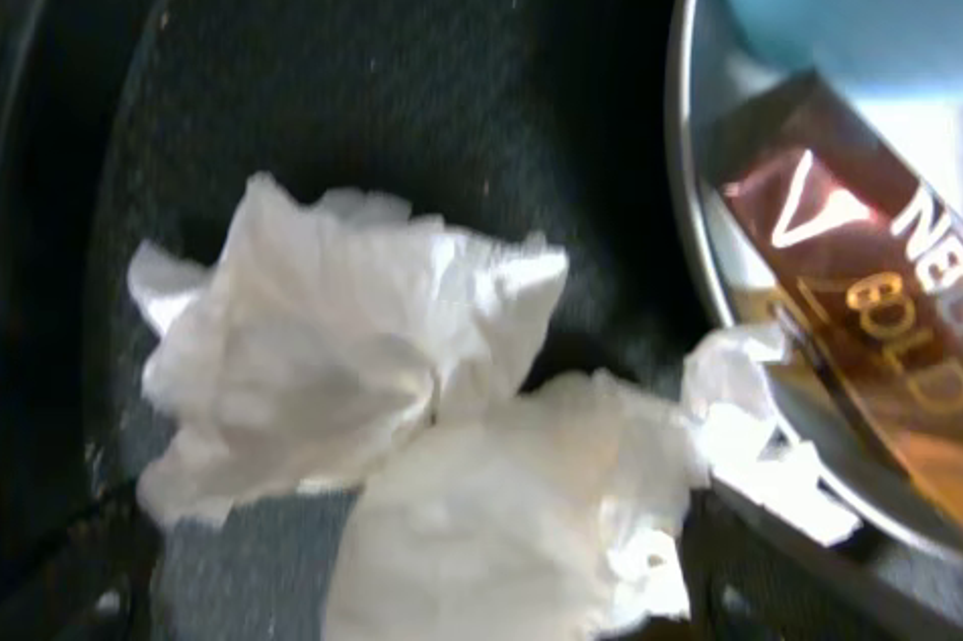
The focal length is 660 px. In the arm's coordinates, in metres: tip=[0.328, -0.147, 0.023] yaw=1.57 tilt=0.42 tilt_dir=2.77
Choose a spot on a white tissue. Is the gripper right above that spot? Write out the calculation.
White tissue: at (357, 325)
Where the gripper would land: (418, 510)
Error right in the image ≈ -0.009 m
Error up in the image ≈ 0.027 m
Image right, in the arm's axes = (cos(yaw), sin(yaw)) = (cos(1.57), sin(1.57)) = (0.001, 1.000)
Image up, in the arm's axes = (-sin(yaw), cos(yaw)) = (-1.000, 0.001)
Move = error right × image right + error up × image up = -0.009 × (0.001, 1.000) + 0.027 × (-1.000, 0.001) = (-0.027, -0.009) m
Goal = tip + move = (0.328, -0.147) + (-0.027, -0.009) = (0.301, -0.156) m
Distance to move = √((-0.027)² + (-0.009)²) = 0.028 m
Lined up (within 0.02 m)? 0.028 ≥ 0.02, so no
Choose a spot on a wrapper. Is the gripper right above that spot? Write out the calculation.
Wrapper: at (895, 309)
Where the gripper would land: (418, 510)
Error right in the image ≈ 0.083 m
Error up in the image ≈ 0.028 m
Image right, in the arm's axes = (cos(yaw), sin(yaw)) = (cos(1.57), sin(1.57)) = (0.001, 1.000)
Image up, in the arm's axes = (-sin(yaw), cos(yaw)) = (-1.000, 0.001)
Move = error right × image right + error up × image up = 0.083 × (0.001, 1.000) + 0.028 × (-1.000, 0.001) = (-0.028, 0.083) m
Goal = tip + move = (0.328, -0.147) + (-0.028, 0.083) = (0.300, -0.064) m
Distance to move = √((-0.028)² + 0.083²) = 0.088 m
Lined up (within 0.02 m)? 0.088 ≥ 0.02, so no
